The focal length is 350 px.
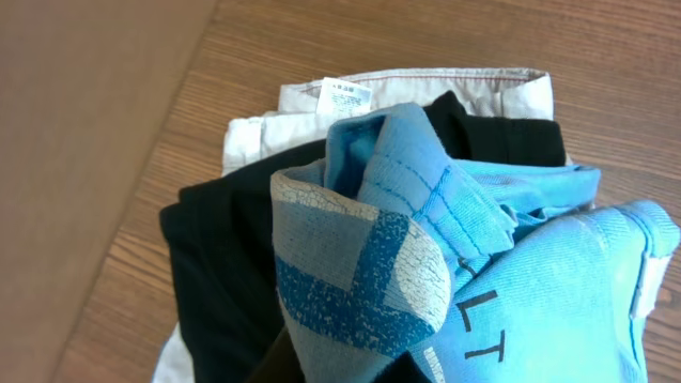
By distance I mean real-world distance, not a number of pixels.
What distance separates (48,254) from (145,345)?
0.380 feet

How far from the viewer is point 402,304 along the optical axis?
62mm

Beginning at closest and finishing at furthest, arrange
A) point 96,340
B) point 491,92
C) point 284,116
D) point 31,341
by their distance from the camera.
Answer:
point 491,92 → point 284,116 → point 31,341 → point 96,340

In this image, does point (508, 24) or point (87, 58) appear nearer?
point (87, 58)

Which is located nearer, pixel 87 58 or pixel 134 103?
pixel 87 58

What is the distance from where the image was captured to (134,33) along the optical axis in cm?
29.6

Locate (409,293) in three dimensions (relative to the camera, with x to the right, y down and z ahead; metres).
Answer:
(0.013, 0.019, 0.063)

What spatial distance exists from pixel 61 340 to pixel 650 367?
50.5 centimetres

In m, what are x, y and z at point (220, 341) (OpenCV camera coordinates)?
(-0.066, 0.083, 0.190)

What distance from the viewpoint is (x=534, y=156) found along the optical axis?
199mm

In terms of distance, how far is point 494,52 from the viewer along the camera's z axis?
32.1 cm

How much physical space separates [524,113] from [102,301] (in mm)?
399

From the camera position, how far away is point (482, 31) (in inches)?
12.84

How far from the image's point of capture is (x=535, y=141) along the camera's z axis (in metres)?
0.200

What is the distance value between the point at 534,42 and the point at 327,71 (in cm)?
19.3

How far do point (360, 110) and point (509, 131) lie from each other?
0.098 meters

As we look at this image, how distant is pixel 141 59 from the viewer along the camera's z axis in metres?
0.311

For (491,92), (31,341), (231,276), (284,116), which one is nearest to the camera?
(231,276)

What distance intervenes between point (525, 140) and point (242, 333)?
0.194 m

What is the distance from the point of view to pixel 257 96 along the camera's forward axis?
1.150 ft

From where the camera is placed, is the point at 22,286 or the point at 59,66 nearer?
the point at 59,66

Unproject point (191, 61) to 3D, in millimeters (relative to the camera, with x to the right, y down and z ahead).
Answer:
(-158, -138, 369)

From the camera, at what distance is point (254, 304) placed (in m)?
0.193
